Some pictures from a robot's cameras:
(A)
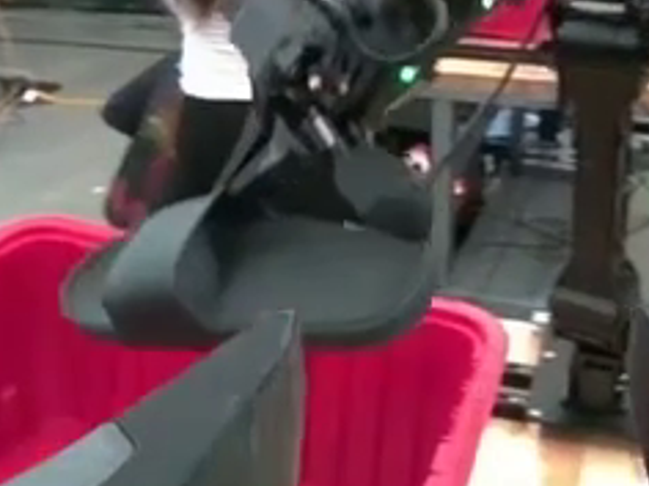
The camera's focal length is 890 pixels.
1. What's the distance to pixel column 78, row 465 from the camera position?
0.069 metres
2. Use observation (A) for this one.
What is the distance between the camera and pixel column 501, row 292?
2.437 metres
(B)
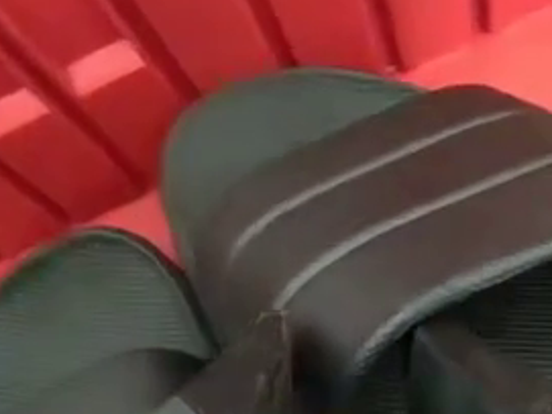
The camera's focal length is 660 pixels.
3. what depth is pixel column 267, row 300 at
0.114 metres
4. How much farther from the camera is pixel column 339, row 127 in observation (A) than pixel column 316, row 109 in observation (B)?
0.304 metres
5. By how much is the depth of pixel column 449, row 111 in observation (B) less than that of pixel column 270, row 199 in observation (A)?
0.403 metres
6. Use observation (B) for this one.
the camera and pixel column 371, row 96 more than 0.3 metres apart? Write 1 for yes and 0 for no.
0
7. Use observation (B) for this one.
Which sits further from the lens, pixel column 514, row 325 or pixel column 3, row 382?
pixel column 3, row 382
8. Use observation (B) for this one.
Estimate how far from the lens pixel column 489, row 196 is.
0.111 metres
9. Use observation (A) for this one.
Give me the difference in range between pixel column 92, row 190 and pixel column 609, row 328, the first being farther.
2.866 metres
